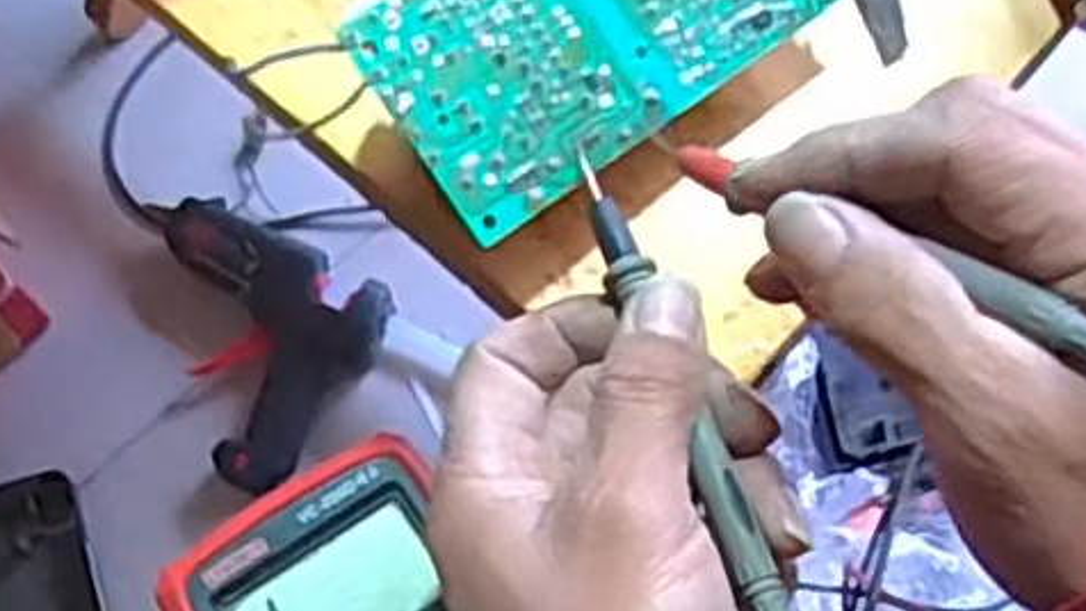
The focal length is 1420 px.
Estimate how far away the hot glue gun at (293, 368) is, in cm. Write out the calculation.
Endpoints: (187, 199), (262, 495)
Physical size ≈ 20.1 cm
Apparent size = √((262 − 187)² + (495 − 199)²) = 305 px
Distance = focal length × physical size / apparent size = 1420 × 20.1 / 305 = 93.6 cm
